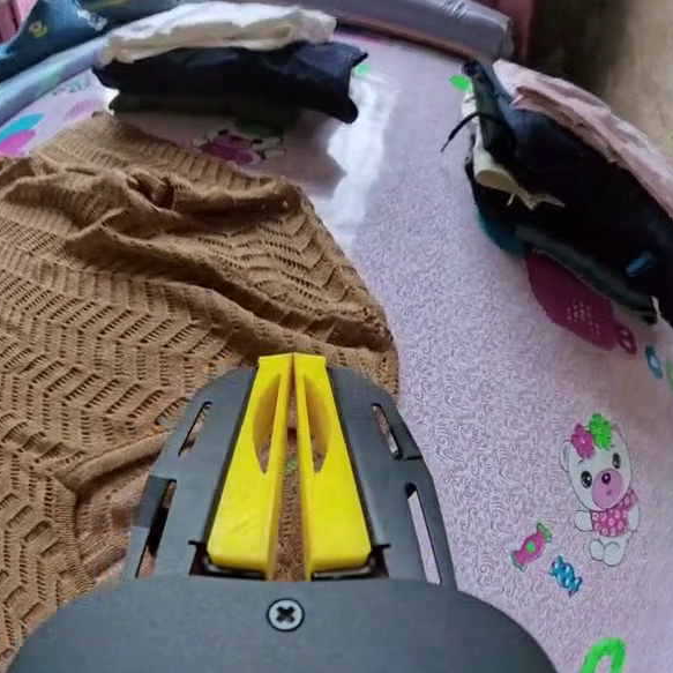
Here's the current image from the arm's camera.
(1) Say the depth of point x=410, y=477. Tell me briefly.
Solution: Point x=410, y=477 has a depth from the camera of 7.5cm.
(2) Of point x=173, y=623 and point x=210, y=523, which is a longer way from the camera? Tell me briefly.
Solution: Out of point x=173, y=623 and point x=210, y=523, the one further from the camera is point x=210, y=523.
(3) For this image, determine the depth of point x=375, y=448. Tell me briefly.
Solution: Looking through the camera, point x=375, y=448 is about 8.1cm away.
(4) How far from the camera would you say point x=87, y=94 is? Tell me briefly.
Solution: Along the camera's viewing axis, point x=87, y=94 is 39.1cm out.
(5) Report the depth value at point x=231, y=543. Tell me briefly.
Solution: The distance between the lens and point x=231, y=543 is 5.5cm.
